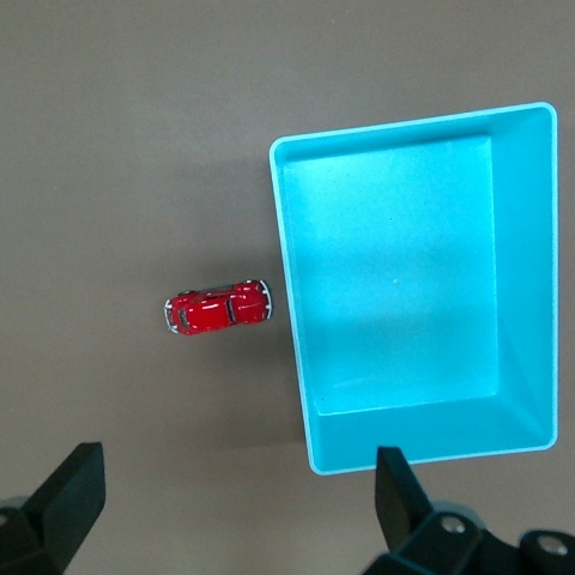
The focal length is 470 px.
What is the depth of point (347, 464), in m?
0.464
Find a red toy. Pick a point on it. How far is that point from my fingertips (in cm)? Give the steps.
Where the fingertips would meet: at (244, 458), depth ≈ 16.4 cm
Red toy: at (218, 307), depth ≈ 47.6 cm
Ahead = object depth - fingertip depth = 47.6 - 16.4 = 31.2 cm
Right of the fingertips ≈ -4.7 cm
Down from the fingertips ≈ -4.1 cm
Straight-line distance = √(ahead² + right² + down²) = √(31.2² + (-4.7)² + (-4.1)²) = 31.8 cm
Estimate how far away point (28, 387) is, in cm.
53.6
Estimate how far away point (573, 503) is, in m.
0.566
